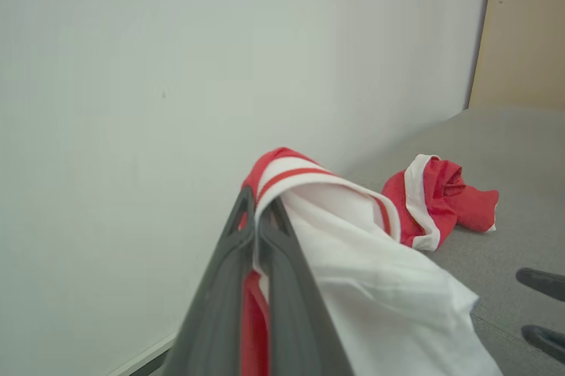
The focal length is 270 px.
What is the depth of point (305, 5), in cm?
60.0
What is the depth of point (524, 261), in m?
0.387
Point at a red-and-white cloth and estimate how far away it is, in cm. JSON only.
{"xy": [439, 203], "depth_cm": 38.8}
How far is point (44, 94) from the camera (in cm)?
36.2
